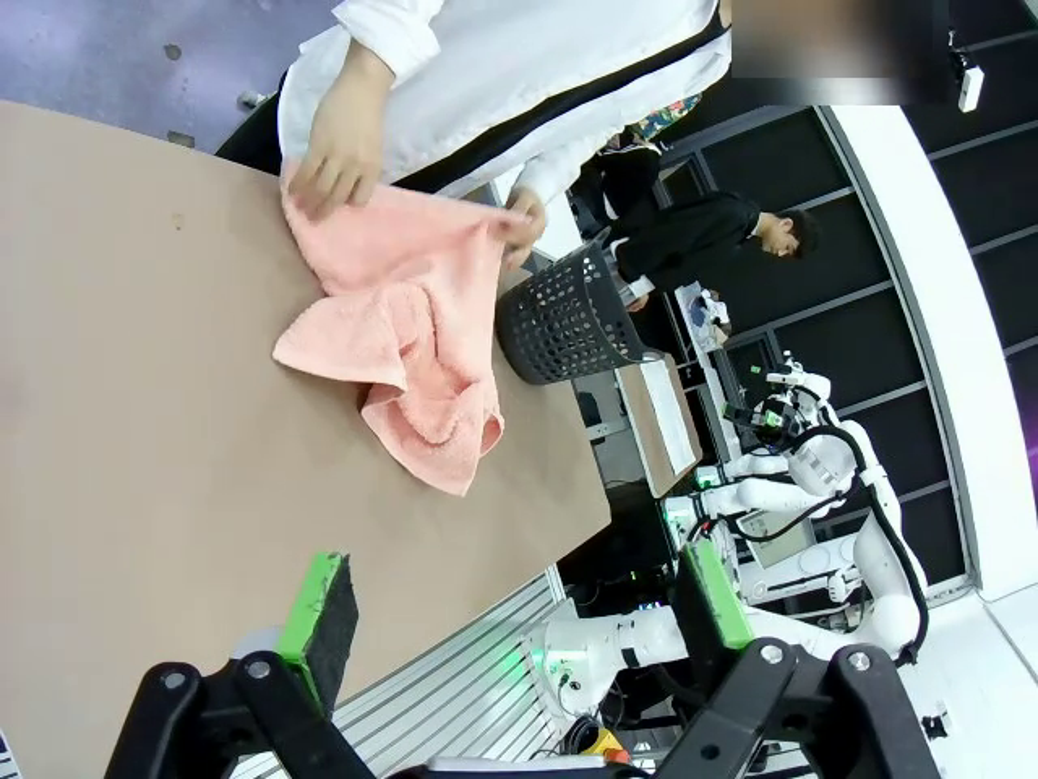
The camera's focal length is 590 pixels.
From the image, the width of the dark perforated plastic basket is estimated at 23.4 cm.
Comparing the dark perforated plastic basket with the towel, the nearer to the camera is the towel.
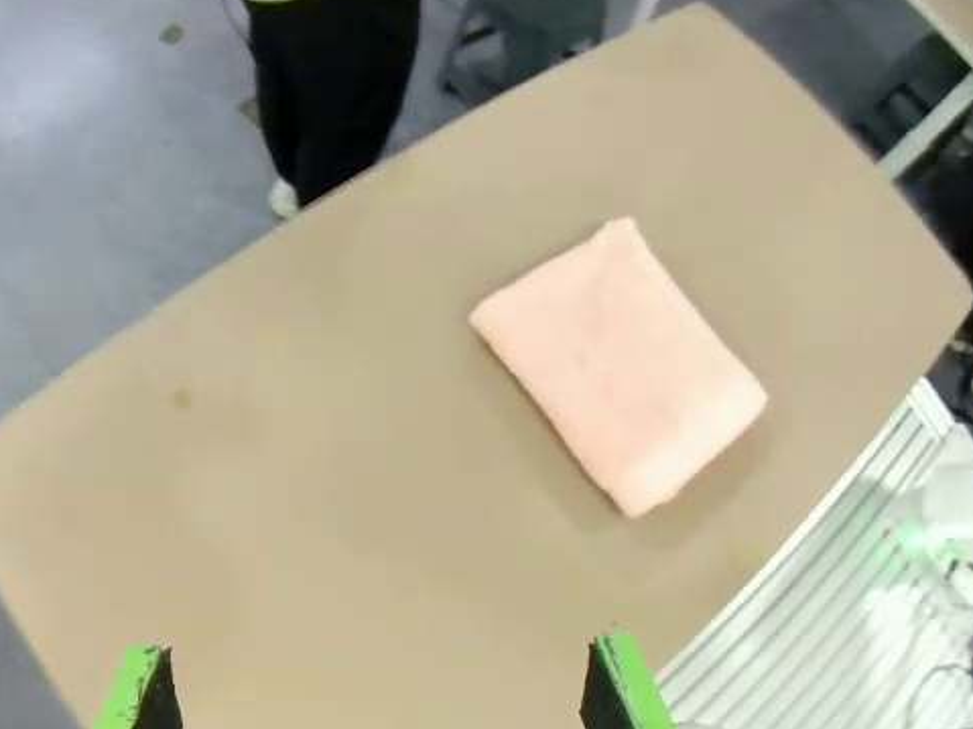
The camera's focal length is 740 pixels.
From the image, the width of the towel is estimated at 24.4 cm.
